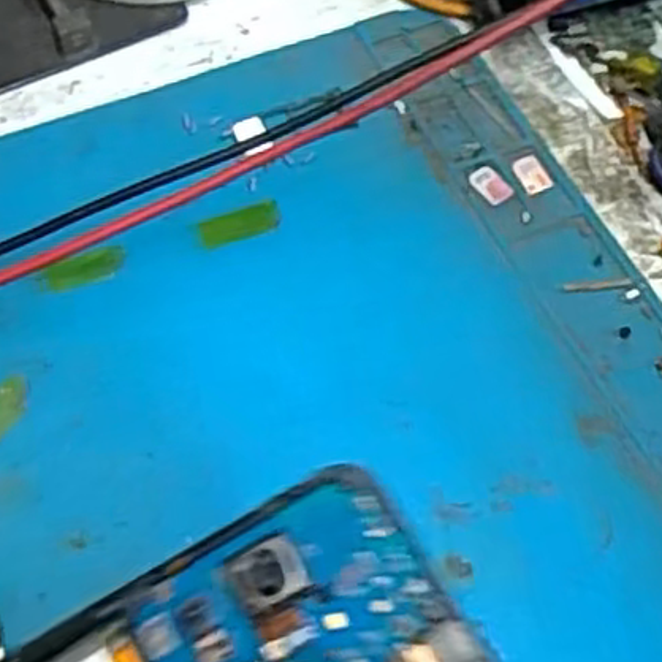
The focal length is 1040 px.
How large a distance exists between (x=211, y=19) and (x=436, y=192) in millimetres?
97

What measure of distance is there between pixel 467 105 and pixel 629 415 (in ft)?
0.36

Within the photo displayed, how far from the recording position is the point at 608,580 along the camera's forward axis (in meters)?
0.27

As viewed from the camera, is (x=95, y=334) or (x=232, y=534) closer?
(x=232, y=534)

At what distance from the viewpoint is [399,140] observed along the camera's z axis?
0.33m

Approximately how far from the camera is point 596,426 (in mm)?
290

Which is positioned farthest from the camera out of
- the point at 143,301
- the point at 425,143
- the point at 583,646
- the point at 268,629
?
the point at 425,143

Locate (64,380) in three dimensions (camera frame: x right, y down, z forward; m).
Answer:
(-0.071, 0.013, 0.277)

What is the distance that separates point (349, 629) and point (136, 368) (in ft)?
0.41

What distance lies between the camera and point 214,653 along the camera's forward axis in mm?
179

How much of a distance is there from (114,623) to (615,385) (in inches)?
6.51

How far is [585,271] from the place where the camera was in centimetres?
31.1

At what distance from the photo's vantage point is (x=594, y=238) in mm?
318

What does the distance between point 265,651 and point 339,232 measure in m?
0.15

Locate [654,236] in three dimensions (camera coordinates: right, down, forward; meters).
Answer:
(0.098, -0.029, 0.320)

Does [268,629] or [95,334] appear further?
[95,334]

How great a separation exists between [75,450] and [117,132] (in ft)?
0.33

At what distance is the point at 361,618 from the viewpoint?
0.18m

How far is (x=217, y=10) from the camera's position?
1.116 feet

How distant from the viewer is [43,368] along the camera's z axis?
0.28 m

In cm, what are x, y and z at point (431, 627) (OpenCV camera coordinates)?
(1.6, 4.8, 17.8)

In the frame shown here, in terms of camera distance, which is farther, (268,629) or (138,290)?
(138,290)

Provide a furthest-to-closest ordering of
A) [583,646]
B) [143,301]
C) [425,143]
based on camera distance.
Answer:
[425,143] → [143,301] → [583,646]
